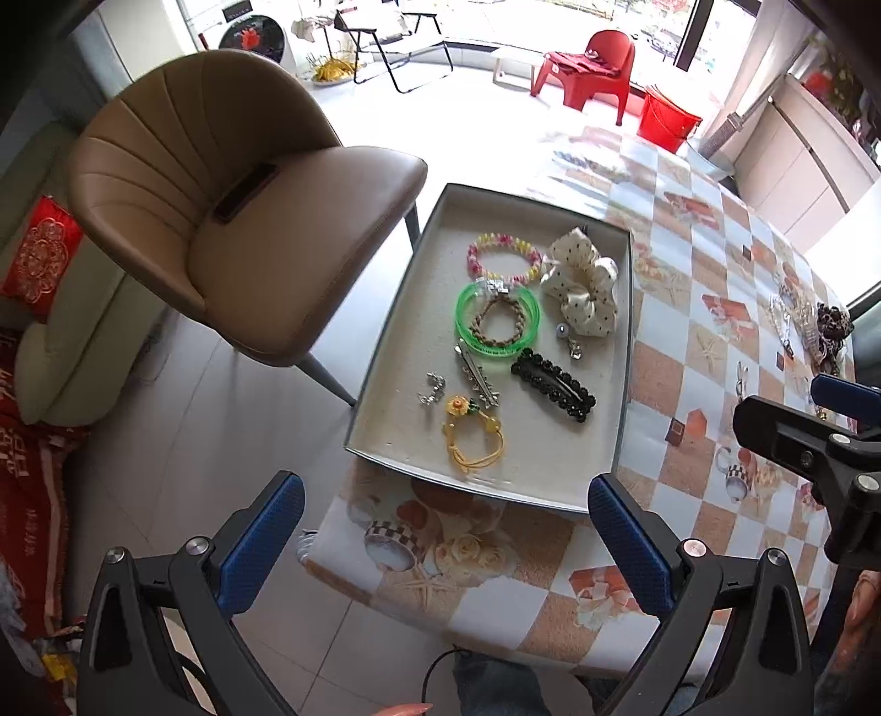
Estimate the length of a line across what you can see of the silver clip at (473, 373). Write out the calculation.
Physical size ≈ 6.3 cm
Opposite edges: (455, 345), (495, 406)
Size in the image = √((495 - 455)² + (406 - 345)²) = 73 px
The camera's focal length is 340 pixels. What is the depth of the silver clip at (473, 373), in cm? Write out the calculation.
Depth = focal length × physical size / size in the image = 340 × 6.3 / 73 = 29.3 cm
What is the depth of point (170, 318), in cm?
97.6
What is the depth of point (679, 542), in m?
0.067
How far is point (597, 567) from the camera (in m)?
0.242
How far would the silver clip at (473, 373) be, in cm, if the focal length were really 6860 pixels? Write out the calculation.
Depth = focal length × physical size / size in the image = 6860 × 6.3 / 73 = 592.0 cm
